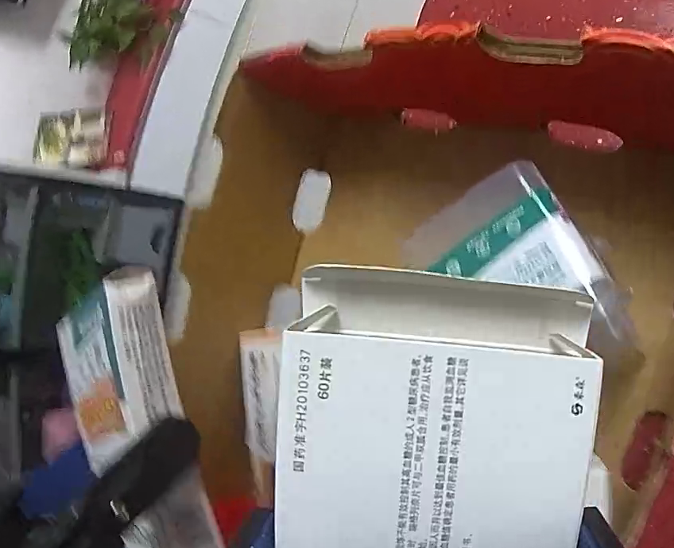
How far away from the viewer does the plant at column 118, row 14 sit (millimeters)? ~1286 mm
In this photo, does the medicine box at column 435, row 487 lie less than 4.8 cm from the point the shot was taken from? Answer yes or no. no
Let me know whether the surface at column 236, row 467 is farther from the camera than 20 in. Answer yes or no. no
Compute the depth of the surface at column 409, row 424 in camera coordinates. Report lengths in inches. ~3.7 in
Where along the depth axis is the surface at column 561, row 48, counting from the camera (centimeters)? ~16.4 cm
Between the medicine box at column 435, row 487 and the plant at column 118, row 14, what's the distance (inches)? ~65.5 in
